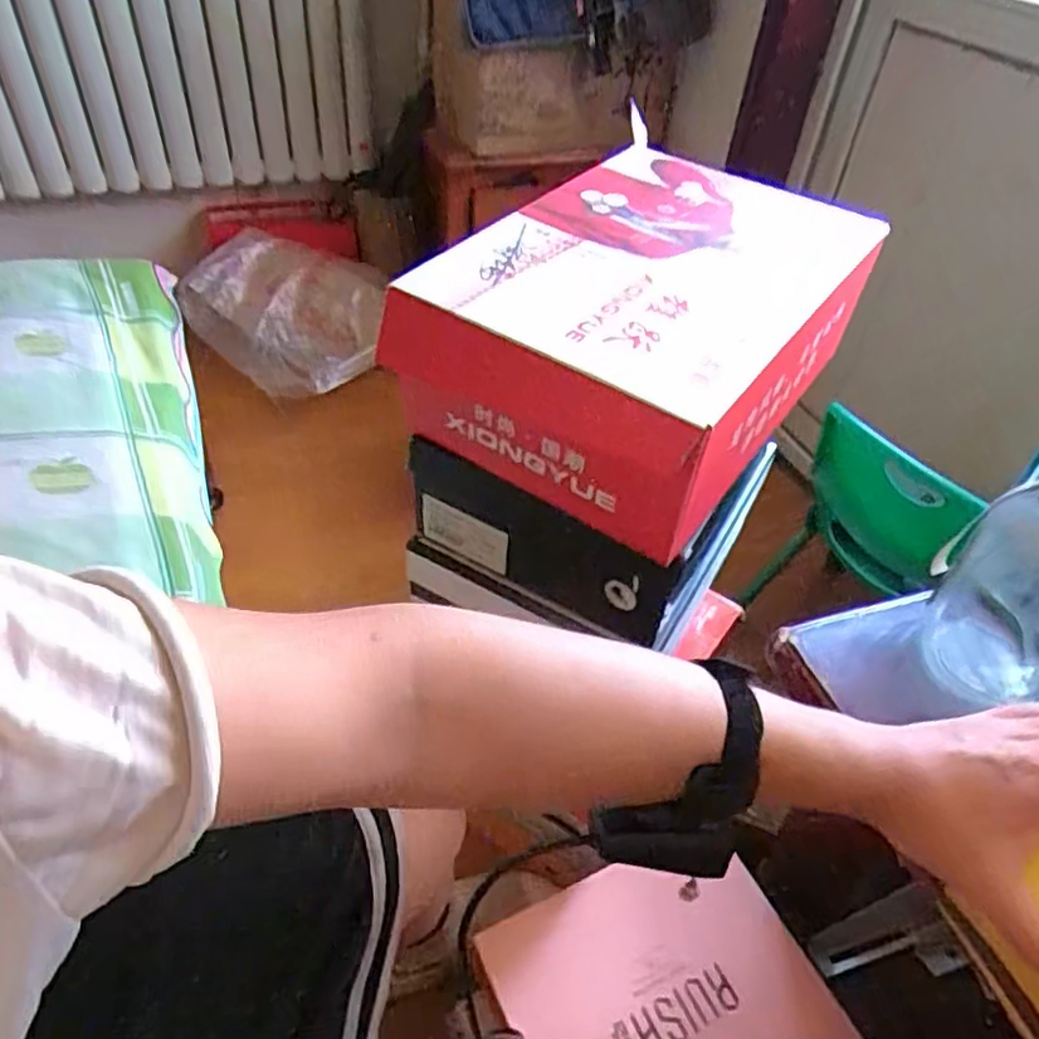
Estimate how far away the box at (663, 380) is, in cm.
56.8
